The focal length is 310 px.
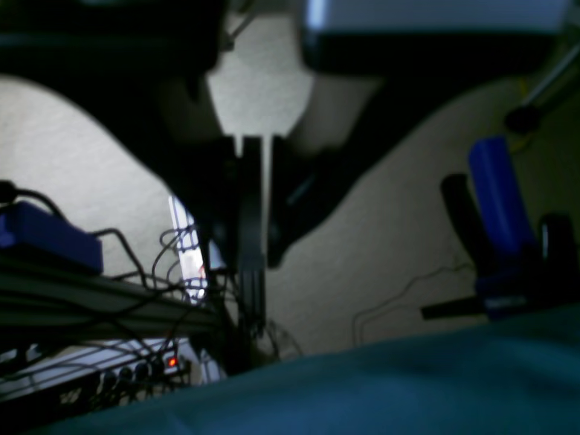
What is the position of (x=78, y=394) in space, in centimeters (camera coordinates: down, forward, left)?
(57.7, 100.6, 69.2)

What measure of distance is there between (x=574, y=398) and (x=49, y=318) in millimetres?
368

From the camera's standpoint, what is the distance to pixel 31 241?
26.0 cm

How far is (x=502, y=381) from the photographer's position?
0.136 m

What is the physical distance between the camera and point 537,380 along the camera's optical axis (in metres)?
0.135

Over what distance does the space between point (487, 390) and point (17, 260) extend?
34.1 centimetres

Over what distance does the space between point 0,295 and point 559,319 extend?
347 mm

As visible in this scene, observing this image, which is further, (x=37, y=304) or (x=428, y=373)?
(x=37, y=304)

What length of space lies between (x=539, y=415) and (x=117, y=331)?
0.456 meters

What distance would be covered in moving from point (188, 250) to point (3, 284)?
78.2cm

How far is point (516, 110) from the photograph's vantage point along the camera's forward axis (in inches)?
51.40

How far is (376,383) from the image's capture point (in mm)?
141

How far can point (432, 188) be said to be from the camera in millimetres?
1218

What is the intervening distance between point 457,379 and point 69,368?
1242mm

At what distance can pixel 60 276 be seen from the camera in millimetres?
318

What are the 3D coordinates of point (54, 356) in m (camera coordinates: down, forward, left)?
(0.459, 1.006, 0.776)

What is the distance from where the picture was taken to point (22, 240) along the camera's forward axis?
25.1 centimetres

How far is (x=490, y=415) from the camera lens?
0.128 m

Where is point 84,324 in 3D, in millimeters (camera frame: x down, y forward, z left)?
(120, 340, 229)
